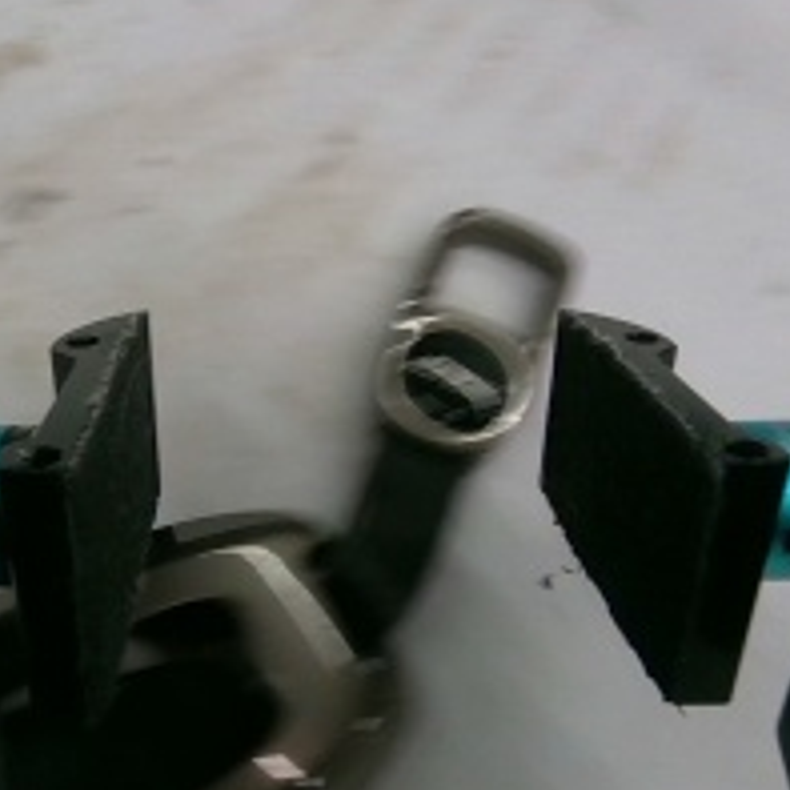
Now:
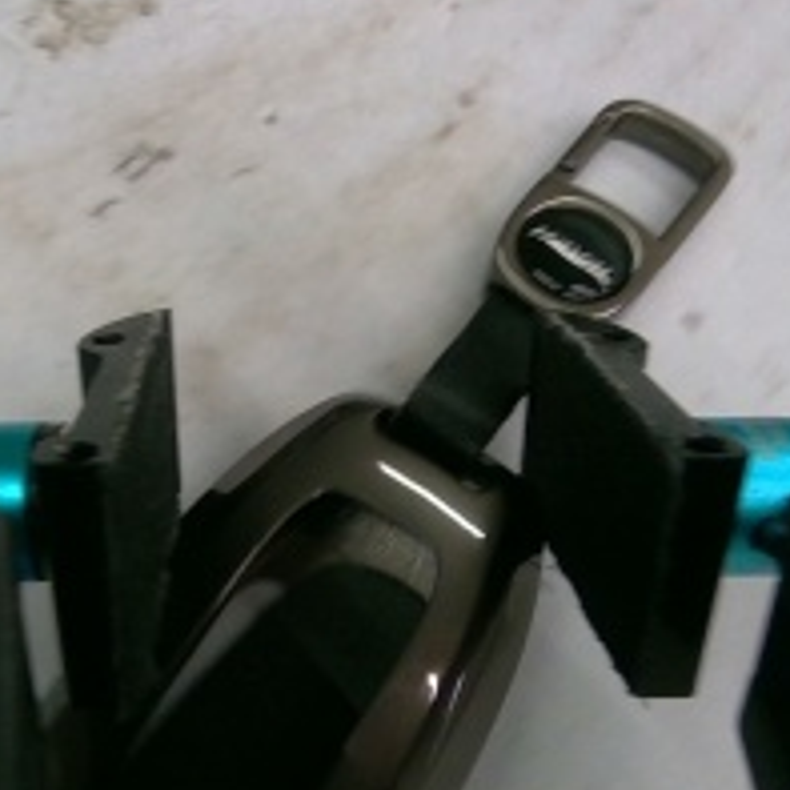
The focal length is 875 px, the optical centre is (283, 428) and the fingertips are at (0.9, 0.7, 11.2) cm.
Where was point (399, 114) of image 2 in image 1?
[278, 152]
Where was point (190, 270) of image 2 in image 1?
[85, 307]
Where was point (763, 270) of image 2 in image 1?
[625, 284]
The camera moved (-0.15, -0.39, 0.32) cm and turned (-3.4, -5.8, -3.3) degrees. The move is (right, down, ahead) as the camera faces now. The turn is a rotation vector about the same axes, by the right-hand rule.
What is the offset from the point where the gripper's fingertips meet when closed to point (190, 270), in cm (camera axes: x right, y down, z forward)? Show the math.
Same point in image 1: (85, 307)
Lens distortion: small
Corrected for the turn = (85, 307) rotated by (3.4, 5.8, 3.3) degrees = (183, 247)
Disparity in y = 247 - 270 = -23 px
Pixels from centre = 247 - 428 = -181 px
Depth = (focal length × move down - pixels from centre × move ahead) / disparity = (875 × (-0.39) - (-181) × 0.32) / (-23) = (-341.25 - (-57.92)) / (-23) = -283.33 / (-23) = 12.3 cm
Right of the camera = (x - centre x) × depth / focal length = (190 - 283) × 12.3 / 875 = -1.3 cm
Down from the camera = (y - centre y) × depth / focal length = (270 - 428) × 12.3 / 875 = -2.2 cm
From the fingertips = (right, down, depth) - fingertips = (-1.3, -2.2, 12.3) - (0.9, 0.7, 11.2) = (-2.2, -2.9, 1.1) cm
Would the fingertips close on that exact spot? no
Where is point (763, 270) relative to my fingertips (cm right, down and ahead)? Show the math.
Same point in image 1: (625, 284)
Lens distortion: small
Corrected for the turn = (625, 284) rotated by (3.4, 5.8, 3.3) degrees = (746, 246)
Disparity in y = 246 - 270 = -24 px
Pixels from centre = 246 - 428 = -182 px
Depth = (focal length × move down - pixels from centre × move ahead) / disparity = (875 × (-0.39) - (-182) × 0.32) / (-24) = (-341.25 - (-58.24)) / (-24) = -283.01 / (-24) = 11.8 cm
Right of the camera = (x - centre x) × depth / focal length = (763 - 283) × 11.8 / 875 = 6.5 cm
Down from the camera = (y - centre y) × depth / focal length = (270 - 428) × 11.8 / 875 = -2.1 cm
From the fingertips = (right, down, depth) - fingertips = (6.5, -2.1, 11.8) - (0.9, 0.7, 11.2) = (5.6, -2.8, 0.6) cm
Would the fingertips close on that exact spot? no
